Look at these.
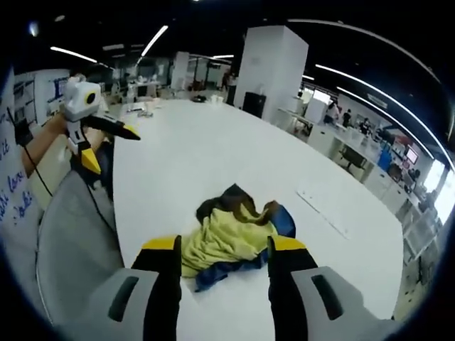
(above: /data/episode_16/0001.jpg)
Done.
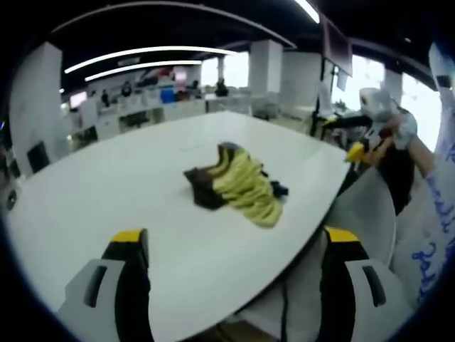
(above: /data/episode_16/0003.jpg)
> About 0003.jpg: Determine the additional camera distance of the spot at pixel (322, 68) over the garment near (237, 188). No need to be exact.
The difference in camera distance, the spot at pixel (322, 68) minus the garment near (237, 188), is 0.4 m.
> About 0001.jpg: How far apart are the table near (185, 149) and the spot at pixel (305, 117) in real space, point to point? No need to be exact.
The spot at pixel (305, 117) lies at a distance from the table near (185, 149) of about 2.3 m.
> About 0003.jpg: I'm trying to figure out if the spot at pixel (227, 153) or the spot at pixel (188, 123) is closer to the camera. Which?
Weighing the spot at pixel (227, 153) against the spot at pixel (188, 123) for camera distance, the nearer is the spot at pixel (227, 153).
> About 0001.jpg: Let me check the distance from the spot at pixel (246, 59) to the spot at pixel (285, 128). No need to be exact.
The 3D distance between the spot at pixel (246, 59) and the spot at pixel (285, 128) comes to 1.8 m.
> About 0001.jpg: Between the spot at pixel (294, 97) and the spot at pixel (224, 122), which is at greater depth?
Between the spot at pixel (294, 97) and the spot at pixel (224, 122), the more distant from the lens is the spot at pixel (294, 97).
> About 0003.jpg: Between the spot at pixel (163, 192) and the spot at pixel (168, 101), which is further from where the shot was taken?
Of the spot at pixel (168, 101) and the spot at pixel (163, 192), the camera is farther from the spot at pixel (168, 101).
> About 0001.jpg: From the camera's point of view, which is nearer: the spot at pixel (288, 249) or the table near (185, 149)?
When the spot at pixel (288, 249) and the table near (185, 149) are compared by distance to the camera, the closer is the spot at pixel (288, 249).
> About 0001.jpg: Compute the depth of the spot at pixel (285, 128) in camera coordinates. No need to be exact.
Looking through the camera, the spot at pixel (285, 128) is about 3.2 m away.
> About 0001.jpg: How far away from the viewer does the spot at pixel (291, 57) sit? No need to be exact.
The camera sees the spot at pixel (291, 57) at a depth of 2.2 m.
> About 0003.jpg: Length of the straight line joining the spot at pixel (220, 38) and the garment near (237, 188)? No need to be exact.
The real-world distance between the spot at pixel (220, 38) and the garment near (237, 188) is approximately 5.4 m.
